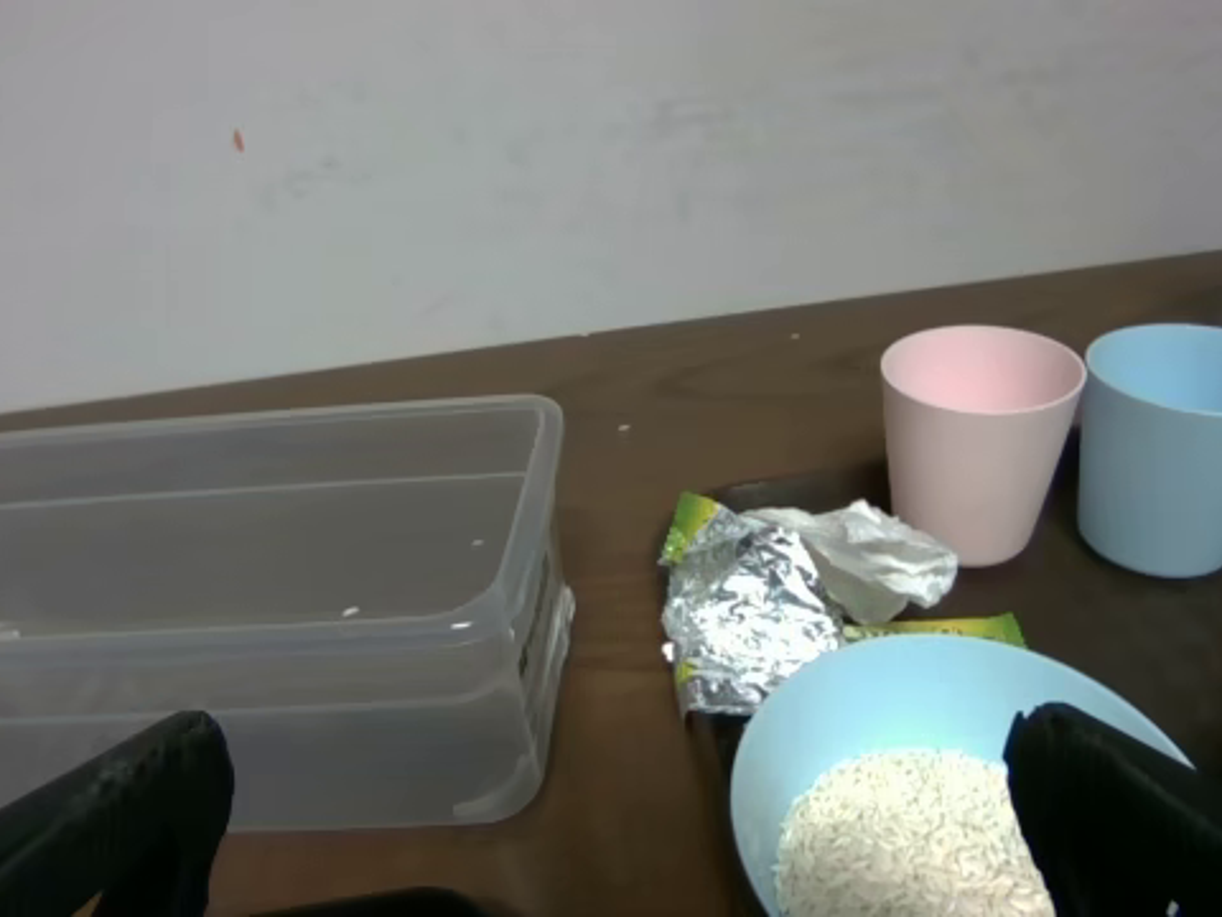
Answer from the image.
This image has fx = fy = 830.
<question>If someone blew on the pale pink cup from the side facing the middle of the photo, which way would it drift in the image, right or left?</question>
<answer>right</answer>
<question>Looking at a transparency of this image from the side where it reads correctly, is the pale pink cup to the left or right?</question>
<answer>right</answer>
